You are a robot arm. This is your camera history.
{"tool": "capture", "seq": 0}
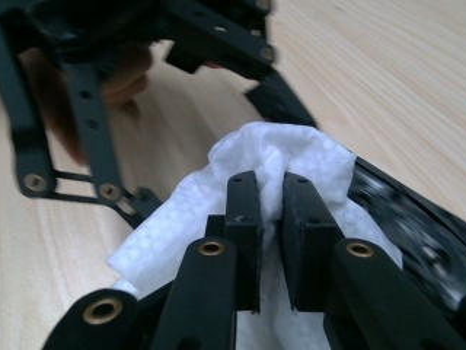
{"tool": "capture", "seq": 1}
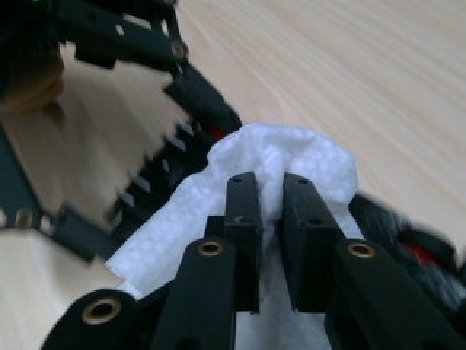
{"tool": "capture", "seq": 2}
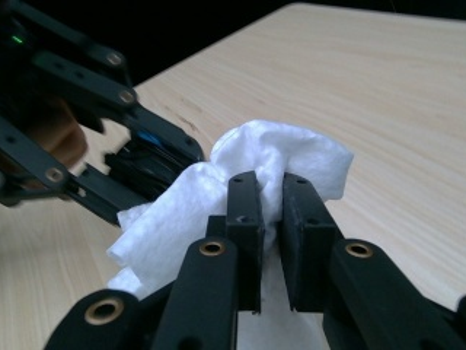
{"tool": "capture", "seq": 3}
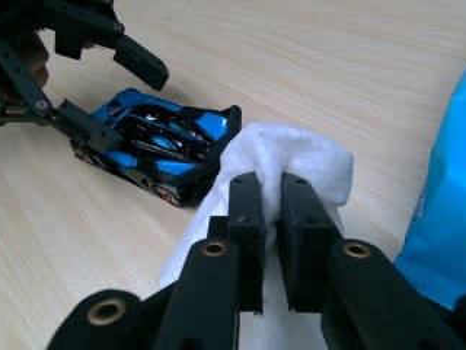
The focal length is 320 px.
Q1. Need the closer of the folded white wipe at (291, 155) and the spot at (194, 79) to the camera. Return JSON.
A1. {"answer": "folded white wipe at (291, 155)"}

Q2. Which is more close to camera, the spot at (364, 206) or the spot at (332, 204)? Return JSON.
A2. {"answer": "spot at (332, 204)"}

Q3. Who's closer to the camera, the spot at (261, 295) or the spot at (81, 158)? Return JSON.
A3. {"answer": "spot at (261, 295)"}

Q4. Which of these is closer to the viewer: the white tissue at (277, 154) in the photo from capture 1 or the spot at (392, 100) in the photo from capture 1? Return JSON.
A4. {"answer": "white tissue at (277, 154) in the photo from capture 1"}

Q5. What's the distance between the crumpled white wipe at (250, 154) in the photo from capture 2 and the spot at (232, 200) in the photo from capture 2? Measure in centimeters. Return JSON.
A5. {"answer_cm": 1.9}

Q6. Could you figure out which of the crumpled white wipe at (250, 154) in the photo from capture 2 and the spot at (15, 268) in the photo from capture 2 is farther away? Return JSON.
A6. {"answer": "spot at (15, 268) in the photo from capture 2"}

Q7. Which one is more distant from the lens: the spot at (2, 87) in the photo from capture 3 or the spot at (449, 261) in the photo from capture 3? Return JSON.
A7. {"answer": "spot at (2, 87) in the photo from capture 3"}

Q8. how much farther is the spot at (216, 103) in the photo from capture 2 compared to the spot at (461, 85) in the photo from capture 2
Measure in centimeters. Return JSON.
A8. {"answer_cm": 10.1}

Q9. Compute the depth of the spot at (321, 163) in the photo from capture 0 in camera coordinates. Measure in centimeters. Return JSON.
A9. {"answer_cm": 8.9}

